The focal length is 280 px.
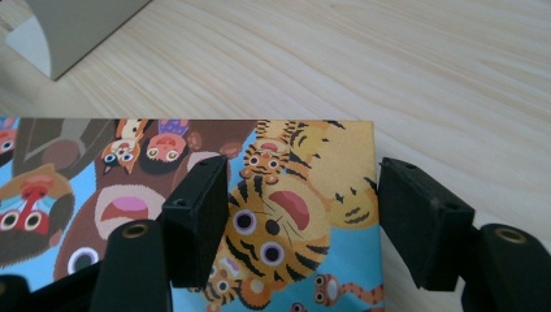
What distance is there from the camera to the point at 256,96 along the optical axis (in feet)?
0.559

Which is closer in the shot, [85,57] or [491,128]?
[491,128]

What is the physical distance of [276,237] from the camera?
0.282 feet

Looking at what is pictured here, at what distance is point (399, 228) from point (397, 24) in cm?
14.9

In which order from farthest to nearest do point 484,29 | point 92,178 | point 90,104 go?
point 90,104 > point 484,29 > point 92,178

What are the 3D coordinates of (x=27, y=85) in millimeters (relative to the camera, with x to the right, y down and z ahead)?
(-182, -52, 207)

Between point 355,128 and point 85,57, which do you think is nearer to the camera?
point 355,128

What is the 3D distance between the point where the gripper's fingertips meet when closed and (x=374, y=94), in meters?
0.078

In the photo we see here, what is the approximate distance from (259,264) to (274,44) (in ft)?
0.484

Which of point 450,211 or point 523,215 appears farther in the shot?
point 523,215

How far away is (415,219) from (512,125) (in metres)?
0.109

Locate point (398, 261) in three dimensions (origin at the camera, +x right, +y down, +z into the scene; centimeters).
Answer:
(5.3, 4.6, 12.1)

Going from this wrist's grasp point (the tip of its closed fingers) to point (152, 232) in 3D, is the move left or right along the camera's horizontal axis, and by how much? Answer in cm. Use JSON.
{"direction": "left", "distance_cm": 3.5}

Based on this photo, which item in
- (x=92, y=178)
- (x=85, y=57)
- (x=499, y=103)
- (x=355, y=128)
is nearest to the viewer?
(x=355, y=128)

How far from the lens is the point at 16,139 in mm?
131

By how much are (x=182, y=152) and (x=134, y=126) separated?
1.43 inches

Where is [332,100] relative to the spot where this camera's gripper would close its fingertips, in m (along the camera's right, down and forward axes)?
(0.024, -0.038, 0.049)

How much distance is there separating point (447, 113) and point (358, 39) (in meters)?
0.071

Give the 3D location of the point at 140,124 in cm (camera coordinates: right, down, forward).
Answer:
(-6.1, -1.4, 12.8)

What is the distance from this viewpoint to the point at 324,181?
9.2cm

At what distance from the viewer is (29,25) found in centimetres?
23.8

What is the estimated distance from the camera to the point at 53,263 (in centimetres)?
9.3

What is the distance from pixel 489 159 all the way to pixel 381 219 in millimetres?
82

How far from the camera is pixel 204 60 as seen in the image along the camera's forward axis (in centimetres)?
19.0

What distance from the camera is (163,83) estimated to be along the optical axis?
0.186m

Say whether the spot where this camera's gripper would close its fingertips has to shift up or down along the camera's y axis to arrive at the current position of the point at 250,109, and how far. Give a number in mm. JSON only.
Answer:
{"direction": "up", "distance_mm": 34}

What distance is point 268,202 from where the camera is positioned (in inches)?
3.58
